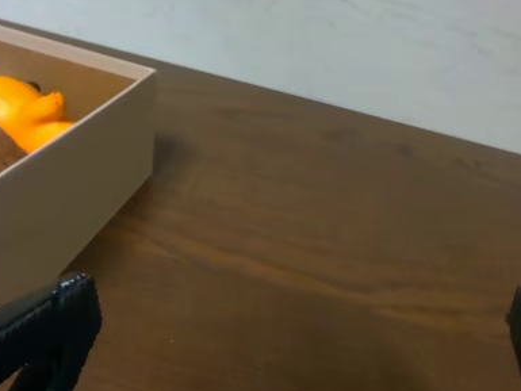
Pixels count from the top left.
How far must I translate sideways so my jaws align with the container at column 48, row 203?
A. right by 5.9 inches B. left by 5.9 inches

B

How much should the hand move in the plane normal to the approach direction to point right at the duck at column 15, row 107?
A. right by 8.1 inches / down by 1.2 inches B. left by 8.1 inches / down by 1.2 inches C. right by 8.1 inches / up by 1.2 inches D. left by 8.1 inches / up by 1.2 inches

B

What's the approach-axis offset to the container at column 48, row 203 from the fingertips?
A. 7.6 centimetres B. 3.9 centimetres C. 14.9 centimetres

C

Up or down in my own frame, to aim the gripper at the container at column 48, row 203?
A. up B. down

B

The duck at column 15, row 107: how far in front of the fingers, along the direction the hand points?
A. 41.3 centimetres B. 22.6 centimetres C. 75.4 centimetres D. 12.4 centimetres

B

